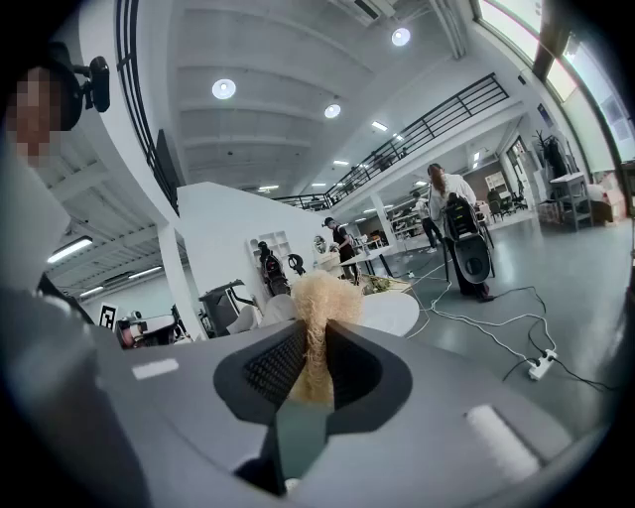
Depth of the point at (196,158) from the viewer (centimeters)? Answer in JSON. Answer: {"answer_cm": 419}
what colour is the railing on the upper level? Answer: Black
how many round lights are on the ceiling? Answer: Three
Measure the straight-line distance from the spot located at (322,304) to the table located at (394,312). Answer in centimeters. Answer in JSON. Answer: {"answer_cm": 78}
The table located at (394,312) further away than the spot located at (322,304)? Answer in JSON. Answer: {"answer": true}
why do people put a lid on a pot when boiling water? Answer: It traps the heat so the water boils faster.
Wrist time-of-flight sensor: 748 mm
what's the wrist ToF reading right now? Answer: 748 mm
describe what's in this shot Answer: A fisheye view of a gripper holding something tan and fuzzy in a big, bright workshop with people, equipment and cables on the floor.
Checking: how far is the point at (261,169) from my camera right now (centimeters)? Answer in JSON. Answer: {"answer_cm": 626}
